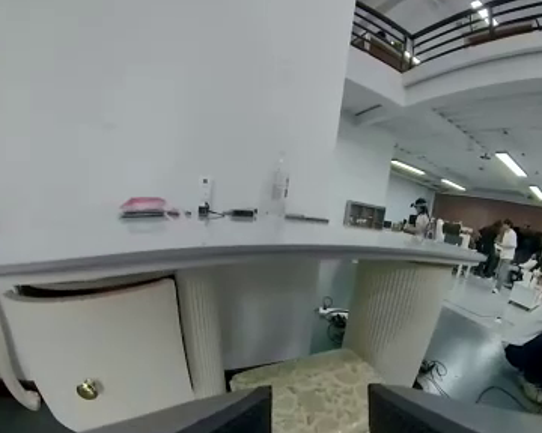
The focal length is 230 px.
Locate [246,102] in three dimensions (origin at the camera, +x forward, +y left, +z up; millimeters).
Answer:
(748, 87, 368)

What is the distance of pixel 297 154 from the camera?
0.812 meters

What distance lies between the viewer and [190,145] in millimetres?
714

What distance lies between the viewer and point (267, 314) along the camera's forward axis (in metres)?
0.828

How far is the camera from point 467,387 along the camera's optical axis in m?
0.671

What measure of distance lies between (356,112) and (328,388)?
4289mm

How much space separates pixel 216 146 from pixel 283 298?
0.585 metres

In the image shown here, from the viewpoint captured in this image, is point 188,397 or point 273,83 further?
point 273,83

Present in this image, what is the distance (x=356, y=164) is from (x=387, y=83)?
1673 millimetres

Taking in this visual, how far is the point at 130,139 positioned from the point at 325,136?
0.638 m

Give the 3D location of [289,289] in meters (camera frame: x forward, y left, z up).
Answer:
(0.849, -0.068, -0.280)

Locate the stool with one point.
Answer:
(315, 406)

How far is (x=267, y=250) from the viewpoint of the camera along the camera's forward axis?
273 millimetres

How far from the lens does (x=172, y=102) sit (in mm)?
688

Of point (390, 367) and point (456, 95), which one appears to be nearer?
point (390, 367)

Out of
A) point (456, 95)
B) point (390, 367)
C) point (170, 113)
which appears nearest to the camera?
point (390, 367)

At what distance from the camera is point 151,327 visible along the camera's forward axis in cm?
25.1

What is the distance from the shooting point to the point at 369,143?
411.8 centimetres
